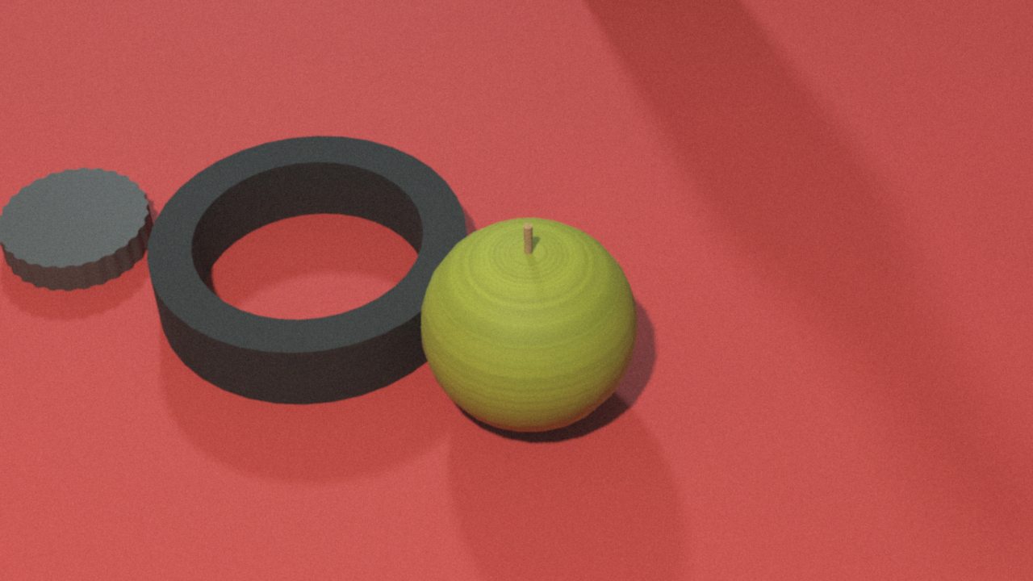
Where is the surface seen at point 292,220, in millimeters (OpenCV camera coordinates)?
(-79, -25, 579)

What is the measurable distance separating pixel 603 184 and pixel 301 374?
0.144 m

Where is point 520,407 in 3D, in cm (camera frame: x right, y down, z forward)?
(0.1, 3.4, 47.6)

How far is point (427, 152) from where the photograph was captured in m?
0.605

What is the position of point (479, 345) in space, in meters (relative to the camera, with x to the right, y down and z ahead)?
(-0.011, 0.016, 0.470)

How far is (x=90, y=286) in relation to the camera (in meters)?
0.556

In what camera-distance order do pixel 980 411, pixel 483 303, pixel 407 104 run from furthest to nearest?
pixel 407 104 → pixel 980 411 → pixel 483 303

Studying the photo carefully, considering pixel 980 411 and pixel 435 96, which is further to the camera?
pixel 435 96

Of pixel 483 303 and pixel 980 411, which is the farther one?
pixel 980 411

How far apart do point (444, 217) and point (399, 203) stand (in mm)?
25

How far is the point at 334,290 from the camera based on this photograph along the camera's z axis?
1.817 ft

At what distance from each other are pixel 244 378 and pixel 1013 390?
0.796 feet

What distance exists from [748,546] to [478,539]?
0.079m

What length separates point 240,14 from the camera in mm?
669

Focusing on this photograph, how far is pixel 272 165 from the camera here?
56.3 centimetres

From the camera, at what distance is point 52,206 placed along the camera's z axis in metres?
0.569

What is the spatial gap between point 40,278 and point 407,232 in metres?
0.125

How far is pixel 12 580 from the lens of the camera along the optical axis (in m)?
0.471

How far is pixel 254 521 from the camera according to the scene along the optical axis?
48.4cm

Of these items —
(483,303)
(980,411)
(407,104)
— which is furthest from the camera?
(407,104)

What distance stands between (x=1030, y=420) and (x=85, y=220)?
32.0cm

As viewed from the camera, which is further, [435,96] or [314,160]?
[435,96]

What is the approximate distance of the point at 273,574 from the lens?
0.471 metres
